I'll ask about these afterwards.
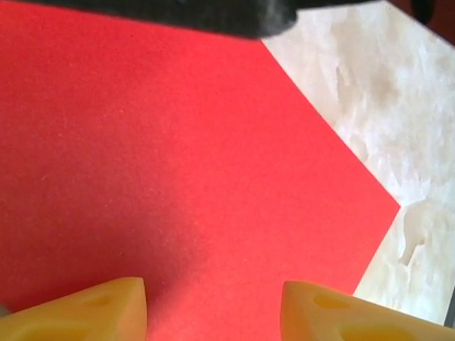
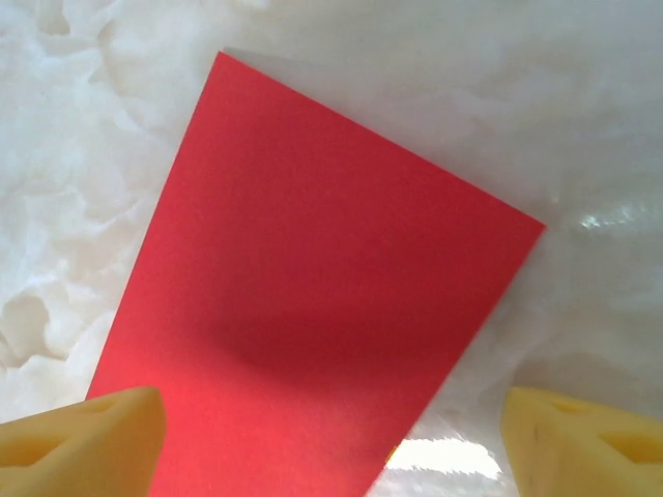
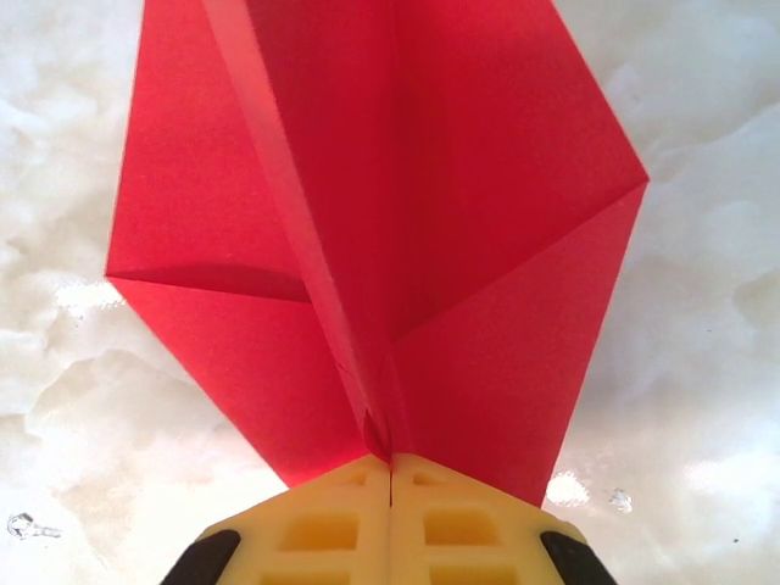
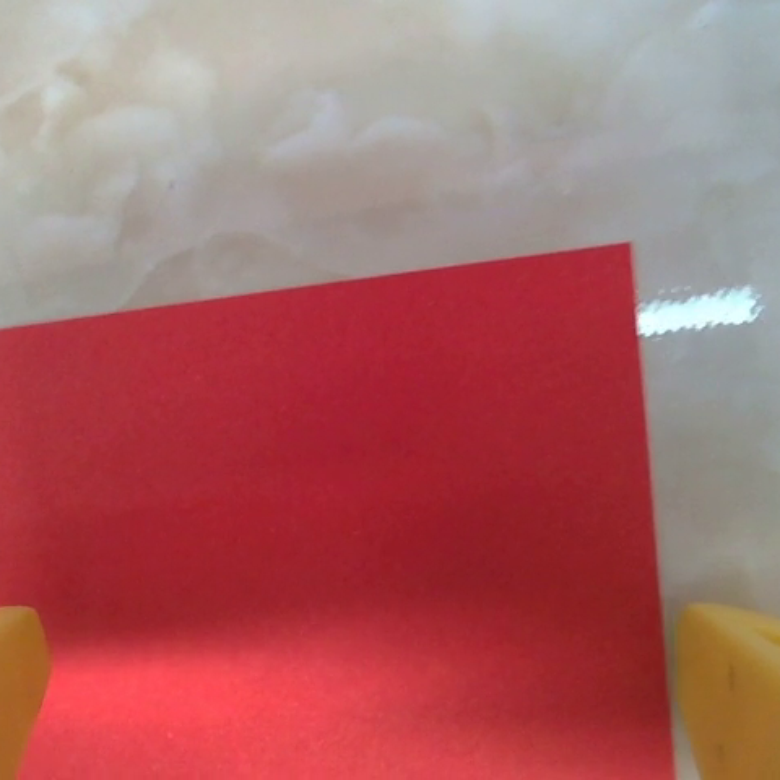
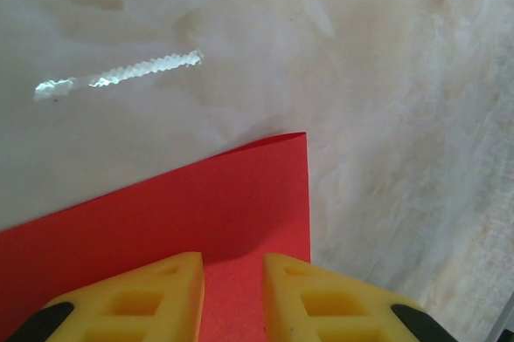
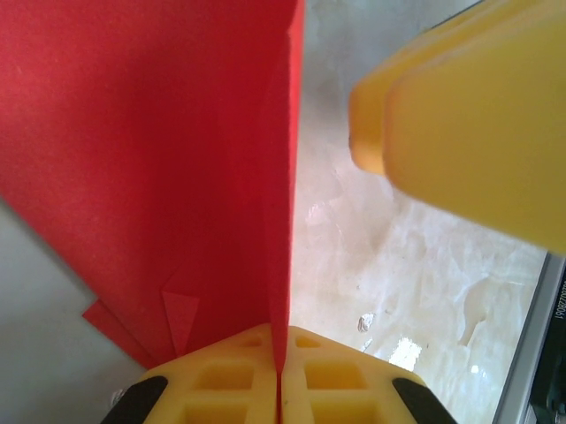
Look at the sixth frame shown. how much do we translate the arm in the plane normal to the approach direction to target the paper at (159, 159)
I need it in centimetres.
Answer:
2.7 left, 4.9 up
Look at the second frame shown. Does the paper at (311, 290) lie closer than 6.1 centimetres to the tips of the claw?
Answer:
yep
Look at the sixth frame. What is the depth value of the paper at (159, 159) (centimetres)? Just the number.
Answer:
7.8
